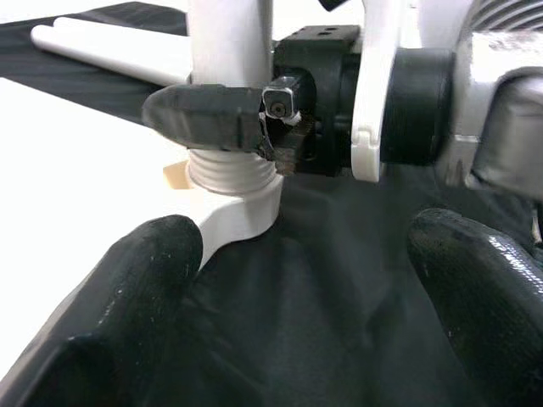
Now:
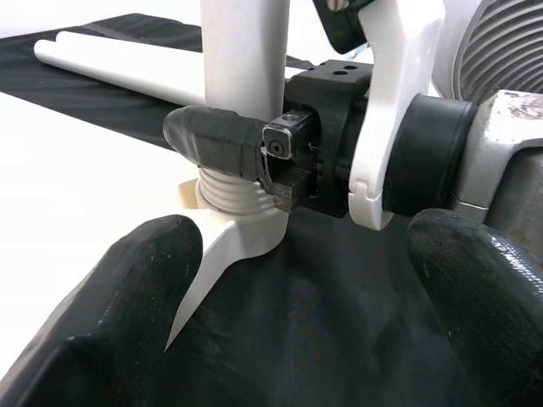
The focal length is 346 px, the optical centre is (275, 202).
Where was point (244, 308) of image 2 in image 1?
[238, 285]
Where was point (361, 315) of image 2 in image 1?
[356, 293]
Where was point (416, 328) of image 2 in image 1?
[410, 306]
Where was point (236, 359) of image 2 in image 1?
[229, 335]
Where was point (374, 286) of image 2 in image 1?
[370, 265]
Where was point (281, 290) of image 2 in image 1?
[275, 268]
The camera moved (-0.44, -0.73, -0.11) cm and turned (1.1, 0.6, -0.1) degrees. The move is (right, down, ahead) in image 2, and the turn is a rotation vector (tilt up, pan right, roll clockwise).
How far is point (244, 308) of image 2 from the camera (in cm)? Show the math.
In image 1: (238, 285)
Lens distortion: small
Corrected for the turn = (238, 285) rotated by (-1.1, -0.6, 0.1) degrees = (234, 292)
Shift in y = 292 - 308 = -16 px
Pixels from centre = 292 - 202 = 90 px
Depth = (focal length * move down - pixels from centre * move ahead) / shift = (346 * (-0.73) - 90 * (-0.11)) / (-16) = (-252.58 - (-9.9)) / (-16) = -242.68 / (-16) = 15.2 cm
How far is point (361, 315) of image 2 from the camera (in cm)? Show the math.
In image 1: (356, 293)
Lens distortion: small
Corrected for the turn = (356, 293) rotated by (-1.1, -0.6, 0.1) degrees = (352, 300)
Shift in y = 300 - 315 = -15 px
Pixels from centre = 300 - 202 = 98 px
Depth = (focal length * move down - pixels from centre * move ahead) / shift = (346 * (-0.73) - 98 * (-0.11)) / (-15) = (-252.58 - (-10.78)) / (-15) = -241.8 / (-15) = 16.1 cm
